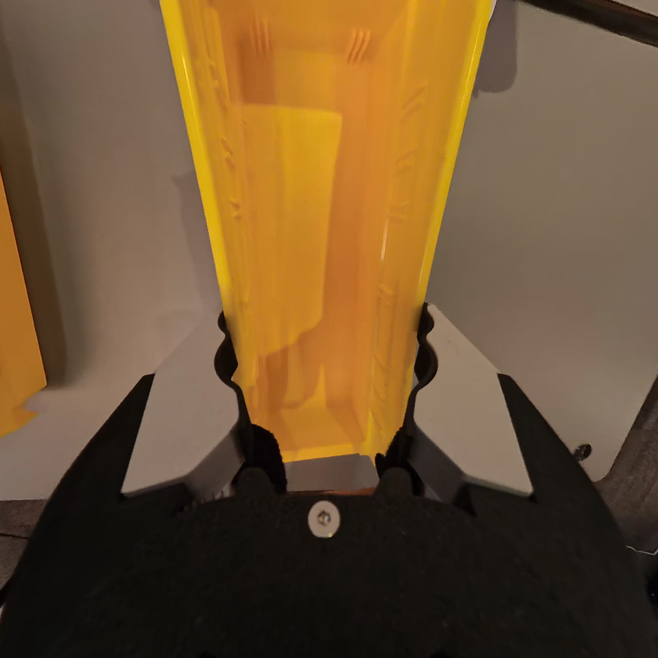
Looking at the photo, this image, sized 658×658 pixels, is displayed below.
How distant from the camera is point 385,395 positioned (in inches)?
7.09

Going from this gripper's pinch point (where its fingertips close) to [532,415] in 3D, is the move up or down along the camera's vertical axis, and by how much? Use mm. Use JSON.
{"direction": "down", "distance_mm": 38}

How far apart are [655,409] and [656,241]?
1740 mm

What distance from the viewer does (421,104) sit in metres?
0.126

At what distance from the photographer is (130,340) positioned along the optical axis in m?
0.297

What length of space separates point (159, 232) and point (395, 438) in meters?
0.282

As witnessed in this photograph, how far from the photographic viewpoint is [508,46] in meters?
0.269

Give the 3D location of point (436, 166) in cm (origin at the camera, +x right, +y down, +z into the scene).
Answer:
(4.6, -7.0, 11.9)

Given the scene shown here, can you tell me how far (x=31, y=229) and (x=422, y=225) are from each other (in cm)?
34.4

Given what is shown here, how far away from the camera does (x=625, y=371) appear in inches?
16.43

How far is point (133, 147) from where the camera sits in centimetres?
24.8

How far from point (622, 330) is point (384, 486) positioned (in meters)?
0.528

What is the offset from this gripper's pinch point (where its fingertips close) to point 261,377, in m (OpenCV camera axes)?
(-0.052, 0.053, 0.063)

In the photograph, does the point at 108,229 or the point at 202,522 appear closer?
the point at 202,522

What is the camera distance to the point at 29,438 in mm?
312

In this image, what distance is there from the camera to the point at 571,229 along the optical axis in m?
0.336

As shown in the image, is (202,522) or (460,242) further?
(460,242)

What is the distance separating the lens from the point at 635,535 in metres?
1.746

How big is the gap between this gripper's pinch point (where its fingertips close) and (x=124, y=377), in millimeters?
284

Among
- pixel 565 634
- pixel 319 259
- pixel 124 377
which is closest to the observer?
pixel 565 634

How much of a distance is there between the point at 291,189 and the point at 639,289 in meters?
0.488

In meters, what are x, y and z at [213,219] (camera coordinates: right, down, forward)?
(-0.046, -0.043, 0.109)

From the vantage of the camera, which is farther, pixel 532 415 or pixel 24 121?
pixel 24 121

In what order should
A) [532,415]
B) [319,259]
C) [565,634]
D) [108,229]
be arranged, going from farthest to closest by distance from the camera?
[108,229]
[319,259]
[532,415]
[565,634]

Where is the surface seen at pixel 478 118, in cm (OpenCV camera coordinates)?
(15.4, -21.6, 28.4)

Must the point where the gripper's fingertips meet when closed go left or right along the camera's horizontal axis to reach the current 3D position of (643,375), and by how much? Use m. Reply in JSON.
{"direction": "right", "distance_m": 0.484}

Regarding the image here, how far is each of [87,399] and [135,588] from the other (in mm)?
361
